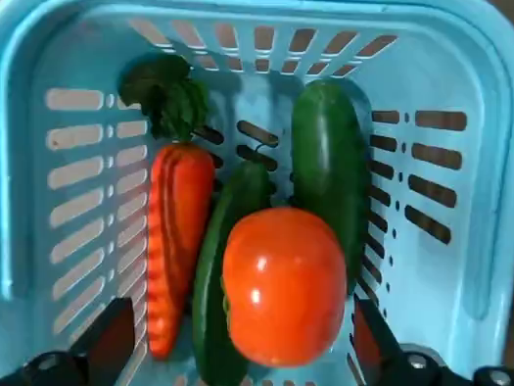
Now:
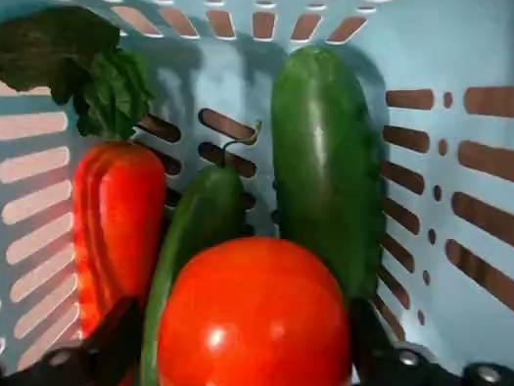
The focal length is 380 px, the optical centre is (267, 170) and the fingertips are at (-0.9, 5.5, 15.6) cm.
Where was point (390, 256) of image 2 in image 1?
[372, 225]
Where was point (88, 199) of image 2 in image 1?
[165, 181]
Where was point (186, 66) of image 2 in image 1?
[230, 89]
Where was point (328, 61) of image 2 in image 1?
[331, 90]
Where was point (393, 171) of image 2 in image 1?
[375, 166]
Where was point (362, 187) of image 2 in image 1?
[354, 177]
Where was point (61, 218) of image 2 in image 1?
[140, 196]
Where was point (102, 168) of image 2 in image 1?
[174, 160]
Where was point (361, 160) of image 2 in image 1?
[353, 158]
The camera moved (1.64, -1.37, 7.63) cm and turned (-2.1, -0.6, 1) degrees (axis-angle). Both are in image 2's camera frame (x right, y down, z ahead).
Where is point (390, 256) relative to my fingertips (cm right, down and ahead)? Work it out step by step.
In image 1: (372, 225)
Lens distortion: small
Corrected for the turn = (372, 225) rotated by (2.1, 0.6, -1) degrees = (377, 209)
Parallax in y = 209 - 256 = -47 px
Pixels from centre = 209 - 170 = 39 px
Depth = (focal length * move down - pixels from centre * move ahead) / parallax = (380 * (-1.37) - 39 * 7.63) / (-47) = (-520.6 - 297.57) / (-47) = -818.17 / (-47) = 17.4 cm
Right of the camera = (x - centre x) * depth / focal length = (390 - 267) * 17.4 / 380 = 5.6 cm
Down from the camera = (y - centre y) * depth / focal length = (256 - 170) * 17.4 / 380 = 3.9 cm
From the fingertips = (right, down, depth) - fingertips = (5.6, 3.9, 17.4) - (-0.9, 5.5, 15.6) = (6.5, -1.6, 1.8) cm
If I closed now, would that point be between the fingertips? no
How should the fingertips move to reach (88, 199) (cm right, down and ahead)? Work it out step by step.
In image 1: (165, 181)
Lens distortion: small
Corrected for the turn = (165, 181) rotated by (2.1, 0.6, -1) degrees = (169, 169)
Parallax in x = 169 - 88 = 81 px
Pixels from centre = 169 - 267 = -98 px
Depth = (focal length * move right - pixels from centre * move ahead) / parallax = (380 * 1.64 - (-98) * 7.63) / 81 = (623.2 - (-747.74)) / 81 = 1370.94 / 81 = 16.9 cm
Right of the camera = (x - centre x) * depth / focal length = (88 - 267) * 16.9 / 380 = -8.0 cm
Down from the camera = (y - centre y) * depth / focal length = (199 - 170) * 16.9 / 380 = 1.3 cm
From the fingertips = (right, down, depth) - fingertips = (-8.0, 1.3, 16.9) - (-0.9, 5.5, 15.6) = (-7.1, -4.2, 1.3) cm
If I closed now, would that point be between the fingertips? no
